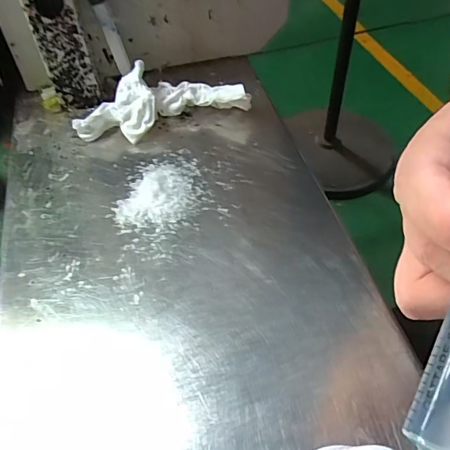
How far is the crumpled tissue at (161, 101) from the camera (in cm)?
39.0
